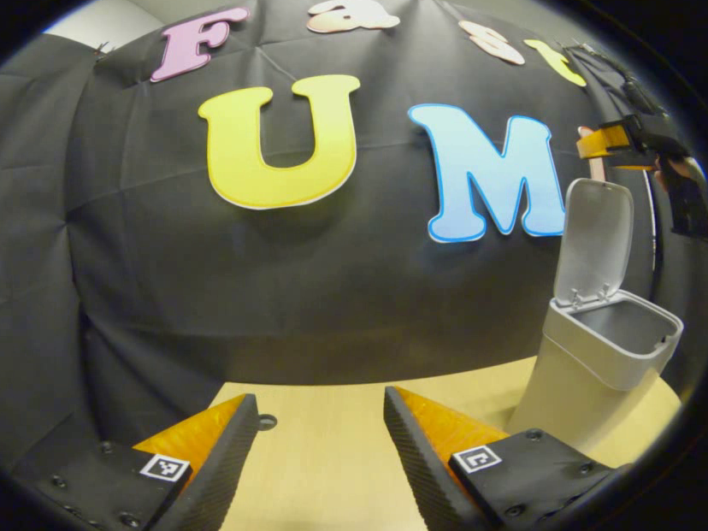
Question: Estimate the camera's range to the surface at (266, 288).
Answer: 20.2 inches

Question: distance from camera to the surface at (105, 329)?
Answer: 20.0 inches

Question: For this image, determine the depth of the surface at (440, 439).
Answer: 3.2 inches

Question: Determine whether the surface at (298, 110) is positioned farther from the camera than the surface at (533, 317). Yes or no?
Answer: no

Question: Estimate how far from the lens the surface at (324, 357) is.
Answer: 21.8 inches

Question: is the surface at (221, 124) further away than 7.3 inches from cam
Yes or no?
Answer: yes

